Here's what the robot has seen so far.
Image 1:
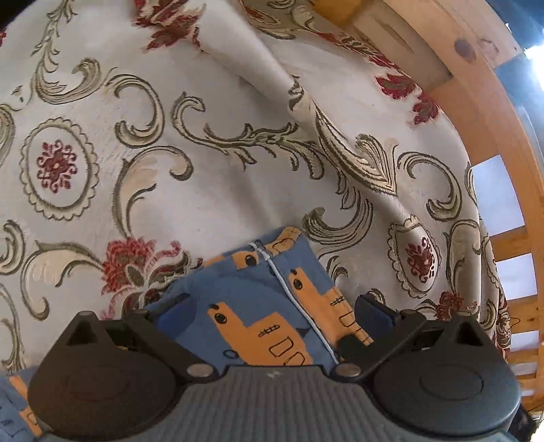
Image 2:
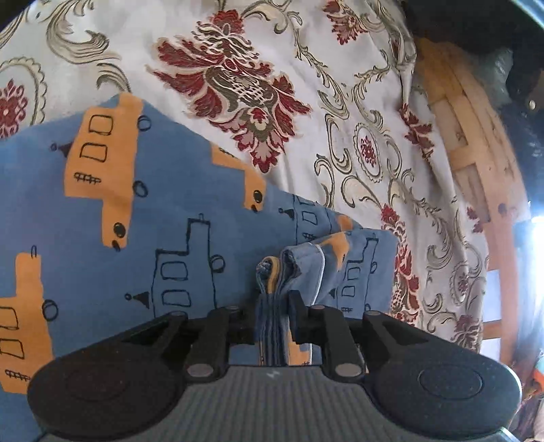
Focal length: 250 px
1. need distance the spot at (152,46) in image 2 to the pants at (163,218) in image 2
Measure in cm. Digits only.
15.7
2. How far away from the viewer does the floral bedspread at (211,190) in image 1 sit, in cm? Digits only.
17.6
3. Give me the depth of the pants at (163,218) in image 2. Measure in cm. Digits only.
13.5
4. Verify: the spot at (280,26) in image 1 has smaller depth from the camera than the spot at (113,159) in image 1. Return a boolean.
False
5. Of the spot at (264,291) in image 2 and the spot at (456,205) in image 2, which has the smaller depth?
spot at (264,291) in image 2
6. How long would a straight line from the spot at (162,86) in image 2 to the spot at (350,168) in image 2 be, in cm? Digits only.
22.8
